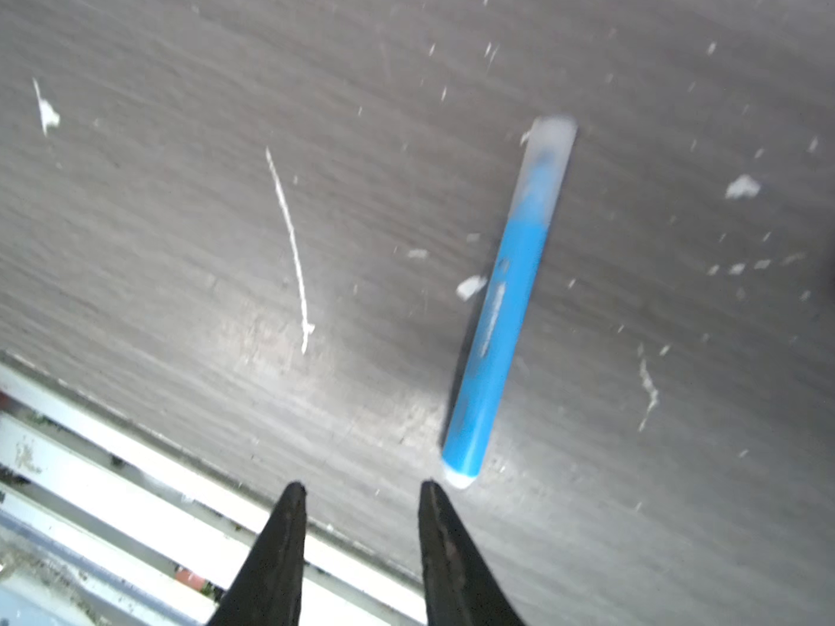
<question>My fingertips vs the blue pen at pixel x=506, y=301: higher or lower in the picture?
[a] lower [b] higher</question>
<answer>[a]</answer>
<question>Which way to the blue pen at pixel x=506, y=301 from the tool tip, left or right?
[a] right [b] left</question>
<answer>[a]</answer>
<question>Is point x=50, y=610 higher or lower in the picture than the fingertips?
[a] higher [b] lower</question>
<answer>[b]</answer>
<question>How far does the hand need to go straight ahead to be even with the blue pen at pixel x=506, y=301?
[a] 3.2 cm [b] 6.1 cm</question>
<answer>[b]</answer>
